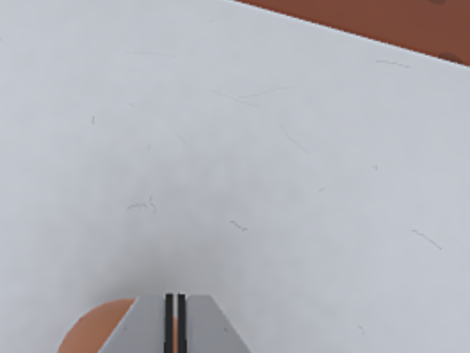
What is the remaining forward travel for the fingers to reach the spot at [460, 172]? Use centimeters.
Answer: Roughly 13.3 cm.
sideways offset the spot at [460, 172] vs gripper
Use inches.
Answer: Estimate: 4.8 in right.
